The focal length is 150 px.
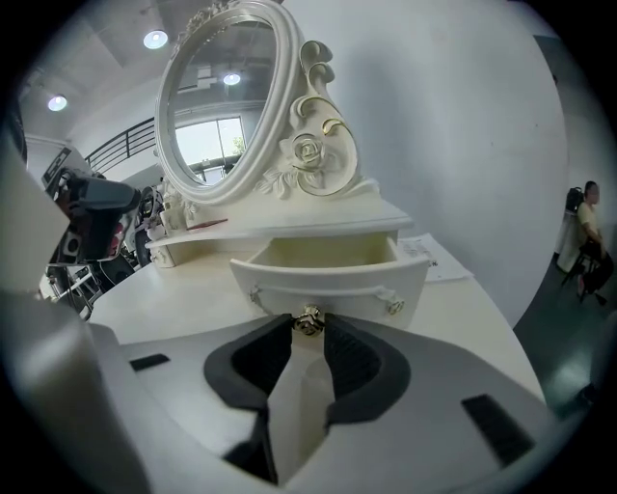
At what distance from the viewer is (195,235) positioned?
0.257m

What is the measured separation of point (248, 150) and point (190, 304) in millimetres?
304

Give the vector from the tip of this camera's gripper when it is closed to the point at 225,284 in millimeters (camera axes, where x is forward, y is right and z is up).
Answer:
(136, -147, -17)

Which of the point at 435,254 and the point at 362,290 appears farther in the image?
the point at 435,254

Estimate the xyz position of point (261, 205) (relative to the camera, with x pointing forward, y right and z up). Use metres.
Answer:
(0.301, -0.102, 0.089)

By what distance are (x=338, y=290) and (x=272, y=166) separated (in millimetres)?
265

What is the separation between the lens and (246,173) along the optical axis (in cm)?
26.7

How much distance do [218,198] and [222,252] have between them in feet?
0.495

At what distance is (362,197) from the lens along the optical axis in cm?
23.7

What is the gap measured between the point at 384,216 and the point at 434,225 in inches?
12.24

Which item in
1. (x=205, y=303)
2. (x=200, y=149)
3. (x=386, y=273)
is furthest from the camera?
(x=200, y=149)

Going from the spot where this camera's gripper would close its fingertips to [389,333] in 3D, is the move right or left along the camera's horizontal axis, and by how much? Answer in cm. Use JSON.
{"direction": "right", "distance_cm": 5.4}

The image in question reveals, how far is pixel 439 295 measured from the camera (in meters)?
0.132

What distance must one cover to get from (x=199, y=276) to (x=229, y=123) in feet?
13.358

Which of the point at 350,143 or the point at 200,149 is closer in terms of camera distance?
the point at 350,143

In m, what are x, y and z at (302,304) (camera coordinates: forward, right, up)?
(0.107, -0.005, -0.045)

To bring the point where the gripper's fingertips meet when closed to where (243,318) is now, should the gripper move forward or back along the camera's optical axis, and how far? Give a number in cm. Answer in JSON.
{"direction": "forward", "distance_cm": 5.9}

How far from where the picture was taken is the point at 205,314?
17.8 cm

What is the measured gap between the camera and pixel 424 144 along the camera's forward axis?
0.260 m

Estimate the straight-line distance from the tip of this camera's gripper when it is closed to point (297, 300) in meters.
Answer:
0.011

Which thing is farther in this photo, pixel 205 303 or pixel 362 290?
pixel 205 303

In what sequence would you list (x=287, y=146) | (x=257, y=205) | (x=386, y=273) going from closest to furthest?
(x=386, y=273) → (x=287, y=146) → (x=257, y=205)

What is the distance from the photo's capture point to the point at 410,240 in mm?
258

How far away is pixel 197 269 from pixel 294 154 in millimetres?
346

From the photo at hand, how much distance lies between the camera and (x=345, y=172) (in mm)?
228

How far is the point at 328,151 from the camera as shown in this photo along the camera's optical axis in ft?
0.713

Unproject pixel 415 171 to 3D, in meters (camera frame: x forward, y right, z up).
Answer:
(0.316, 0.288, 0.203)
